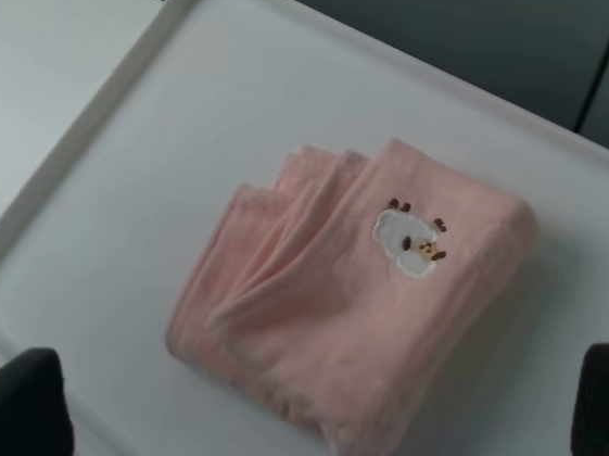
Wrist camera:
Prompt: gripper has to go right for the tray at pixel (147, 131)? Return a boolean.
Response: False

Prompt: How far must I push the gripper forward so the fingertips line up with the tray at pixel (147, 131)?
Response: 320 mm

